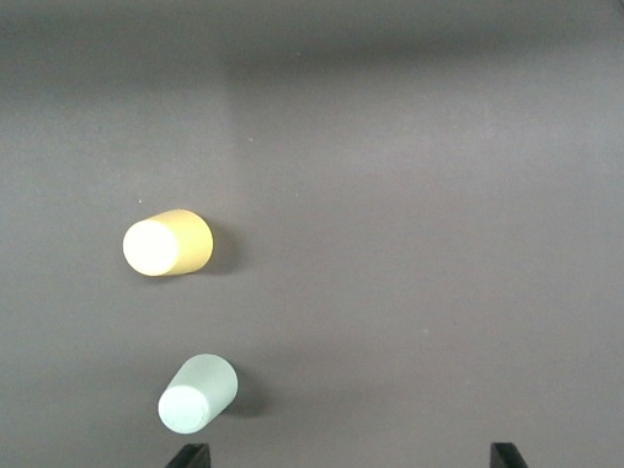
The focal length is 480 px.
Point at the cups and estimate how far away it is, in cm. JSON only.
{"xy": [198, 392], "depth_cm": 50.4}
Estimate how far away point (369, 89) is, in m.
0.54
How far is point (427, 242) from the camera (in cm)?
57.1
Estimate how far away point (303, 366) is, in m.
0.59
